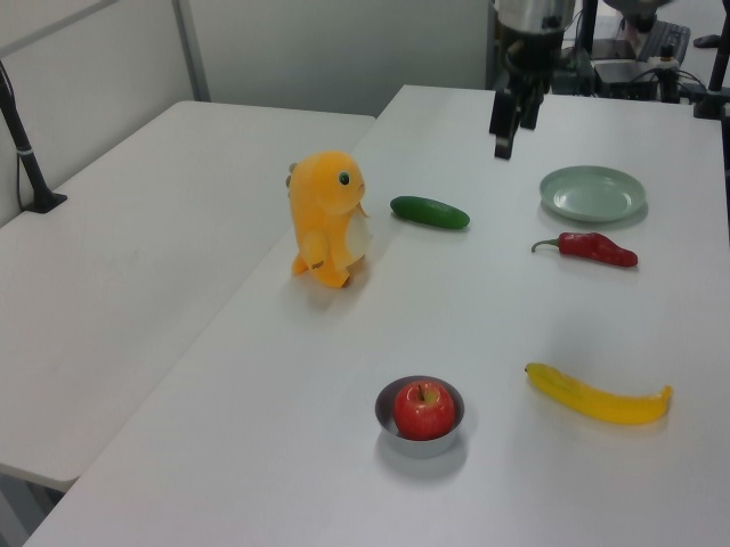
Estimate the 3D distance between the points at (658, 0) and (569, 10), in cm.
12.7
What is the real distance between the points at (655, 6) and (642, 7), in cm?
1.3
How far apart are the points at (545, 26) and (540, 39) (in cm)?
2.5
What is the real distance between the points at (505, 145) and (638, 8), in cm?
23.6
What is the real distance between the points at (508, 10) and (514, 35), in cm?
3.5
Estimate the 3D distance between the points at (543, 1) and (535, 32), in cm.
4.2
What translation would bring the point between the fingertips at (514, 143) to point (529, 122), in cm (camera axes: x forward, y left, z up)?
2.0, -2.5, 3.2
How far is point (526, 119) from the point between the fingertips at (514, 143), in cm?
4.6
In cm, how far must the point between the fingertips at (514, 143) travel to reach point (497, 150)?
5.8
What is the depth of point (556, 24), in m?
0.797
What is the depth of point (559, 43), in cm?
84.2
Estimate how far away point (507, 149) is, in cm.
90.7
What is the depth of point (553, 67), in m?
0.857
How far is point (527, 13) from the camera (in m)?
0.798
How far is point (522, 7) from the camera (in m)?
0.797
